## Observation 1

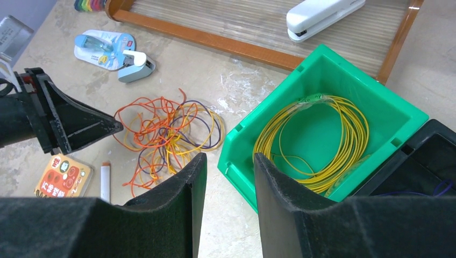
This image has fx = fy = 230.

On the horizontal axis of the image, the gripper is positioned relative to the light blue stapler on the right.
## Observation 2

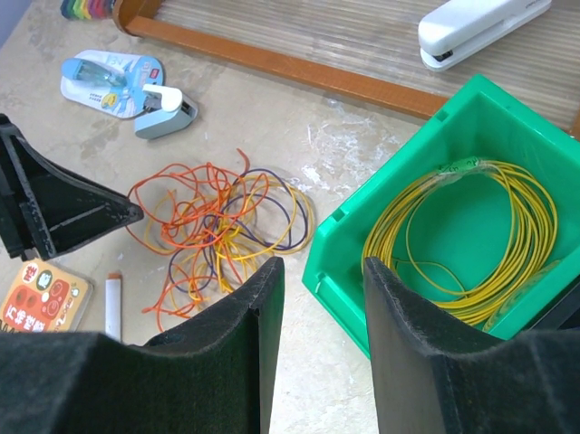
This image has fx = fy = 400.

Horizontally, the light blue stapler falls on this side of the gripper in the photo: left
